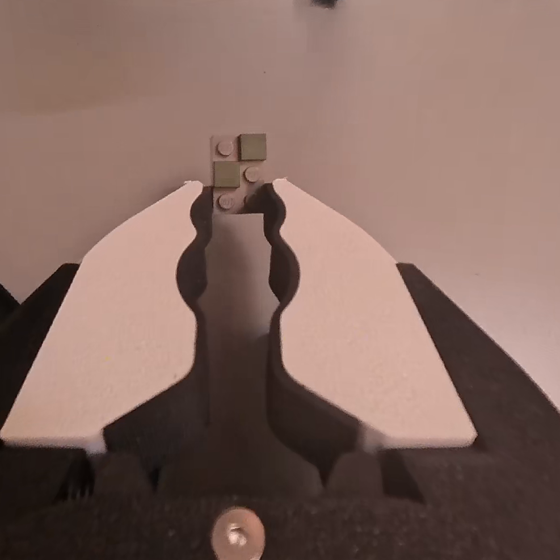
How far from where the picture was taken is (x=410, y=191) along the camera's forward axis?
180 millimetres

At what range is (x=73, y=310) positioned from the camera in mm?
82

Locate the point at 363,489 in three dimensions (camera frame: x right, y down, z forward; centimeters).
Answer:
(1.0, 2.5, 6.2)

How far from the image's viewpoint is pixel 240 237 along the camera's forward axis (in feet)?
0.547

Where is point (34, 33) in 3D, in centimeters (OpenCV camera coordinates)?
(-11.0, -11.1, 18.2)

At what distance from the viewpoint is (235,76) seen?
187 millimetres

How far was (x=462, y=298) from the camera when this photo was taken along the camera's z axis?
17.0 cm

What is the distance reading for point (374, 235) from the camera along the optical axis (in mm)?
173

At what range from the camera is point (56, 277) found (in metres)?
0.088

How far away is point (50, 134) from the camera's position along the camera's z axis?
0.169 m

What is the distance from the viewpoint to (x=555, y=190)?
188 mm
